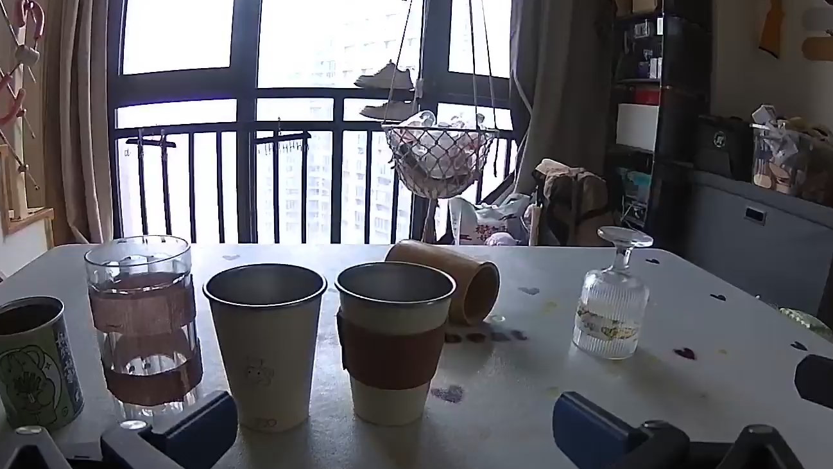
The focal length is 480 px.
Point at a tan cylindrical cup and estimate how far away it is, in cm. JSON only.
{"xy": [266, 309], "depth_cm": 26.9}
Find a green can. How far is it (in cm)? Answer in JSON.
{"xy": [12, 347], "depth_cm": 24.2}
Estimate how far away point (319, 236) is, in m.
2.175
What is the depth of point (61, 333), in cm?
27.8
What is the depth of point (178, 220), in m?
2.061
